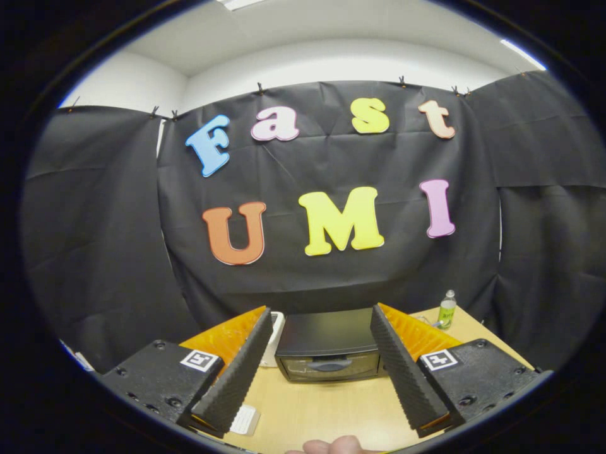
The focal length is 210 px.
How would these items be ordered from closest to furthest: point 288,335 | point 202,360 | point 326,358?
point 202,360 → point 326,358 → point 288,335

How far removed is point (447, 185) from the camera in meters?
0.829

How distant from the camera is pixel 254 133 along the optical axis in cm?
92.0

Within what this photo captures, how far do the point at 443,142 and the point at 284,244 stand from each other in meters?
1.042

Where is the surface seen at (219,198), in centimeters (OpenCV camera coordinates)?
(-40.1, -16.0, 93.3)

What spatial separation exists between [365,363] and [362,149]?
0.960 metres

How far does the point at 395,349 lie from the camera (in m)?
0.083

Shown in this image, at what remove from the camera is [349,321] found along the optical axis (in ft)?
1.715

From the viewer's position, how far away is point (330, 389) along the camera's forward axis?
1.348ft

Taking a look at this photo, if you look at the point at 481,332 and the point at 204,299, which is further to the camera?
the point at 204,299

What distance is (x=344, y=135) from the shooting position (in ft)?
2.928

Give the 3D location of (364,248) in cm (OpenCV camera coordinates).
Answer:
(26.7, 10.5, 86.8)

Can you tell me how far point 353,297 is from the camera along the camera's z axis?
846 millimetres

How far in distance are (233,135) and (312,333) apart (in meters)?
1.043

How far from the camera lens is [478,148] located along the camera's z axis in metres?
0.796

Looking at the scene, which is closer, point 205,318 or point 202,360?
point 202,360

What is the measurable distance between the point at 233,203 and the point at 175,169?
0.439 metres

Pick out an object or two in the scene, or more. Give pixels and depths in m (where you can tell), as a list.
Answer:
- ceiling strips [522,54]
- wooden table [323,410]
- toaster oven [328,349]: 0.407 m
